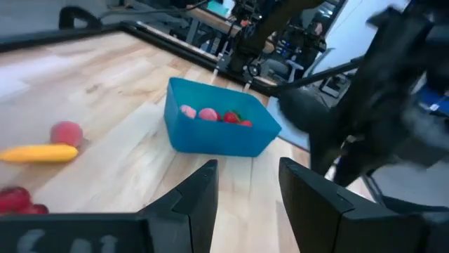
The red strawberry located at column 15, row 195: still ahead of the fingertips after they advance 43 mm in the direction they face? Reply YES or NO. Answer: YES
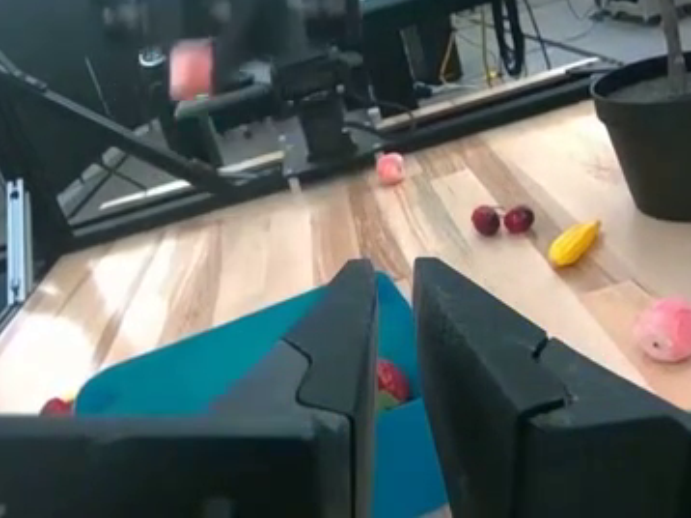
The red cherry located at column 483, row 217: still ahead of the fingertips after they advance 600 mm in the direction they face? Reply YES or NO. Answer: NO
